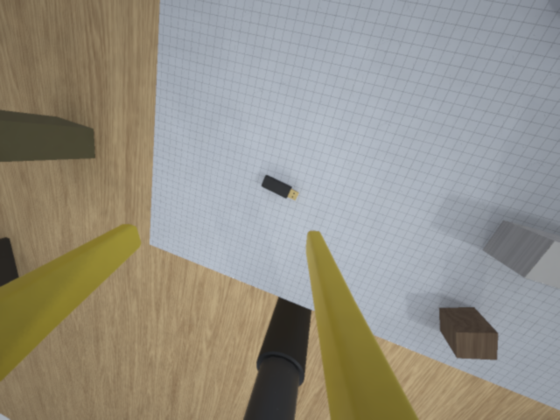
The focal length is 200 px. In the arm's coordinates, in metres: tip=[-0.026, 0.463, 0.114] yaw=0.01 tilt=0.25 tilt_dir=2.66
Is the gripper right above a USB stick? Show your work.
USB stick: pixel (279, 187)
Where the gripper would land: (285, 185)
Offset right in the picture ≈ -0.008 m
Offset up in the picture ≈ -0.004 m
Picture right, in the arm's axes = (cos(yaw), sin(yaw)) = (cos(0.01), sin(0.01)) = (1.000, 0.010)
Picture up, in the arm's axes = (-sin(yaw), cos(yaw)) = (-0.010, 1.000)
Move = offset right × picture right + offset up × picture up = -0.008 × (1.000, 0.010) + (-0.004) × (-0.010, 1.000) = (-0.008, -0.004) m
New position = tip + move = (-0.026, 0.463) + (-0.008, -0.004) = (-0.034, 0.459) m
Length of the move = √((-0.008)² + (-0.004)²) = 0.009 m
Lined up (within 0.02 m)? 0.009 < 0.02, so yes
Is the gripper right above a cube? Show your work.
Cube: pixel (468, 333)
Where the gripper would land: (285, 185)
Offset right in the picture ≈ 0.233 m
Offset up in the picture ≈ -0.152 m
Picture right, in the arm's axes = (cos(yaw), sin(yaw)) = (cos(0.01), sin(0.01)) = (1.000, 0.010)
Picture up, in the arm's axes = (-sin(yaw), cos(yaw)) = (-0.010, 1.000)
Move = offset right × picture right + offset up × picture up = 0.233 × (1.000, 0.010) + (-0.152) × (-0.010, 1.000) = (0.235, -0.150) m
New position = tip + move = (-0.026, 0.463) + (0.235, -0.150) = (0.209, 0.313) m
Length of the move = √(0.235² + (-0.150)²) = 0.279 m
Lined up (within 0.02 m)? 0.279 ≥ 0.02, so no
